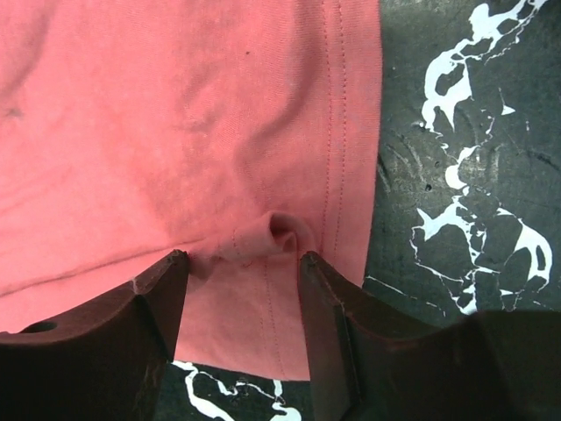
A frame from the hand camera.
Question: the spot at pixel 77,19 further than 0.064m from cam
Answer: yes

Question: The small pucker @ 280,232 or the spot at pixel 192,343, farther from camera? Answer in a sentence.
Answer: When the small pucker @ 280,232 and the spot at pixel 192,343 are compared by camera distance, the farther is the spot at pixel 192,343.

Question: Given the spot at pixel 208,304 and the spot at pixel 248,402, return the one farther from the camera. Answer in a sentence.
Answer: From the camera's viewpoint, the farther of the spot at pixel 208,304 and the spot at pixel 248,402 is the spot at pixel 248,402.

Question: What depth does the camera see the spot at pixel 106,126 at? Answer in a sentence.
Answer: From the lens, the spot at pixel 106,126 is about 0.159m away.

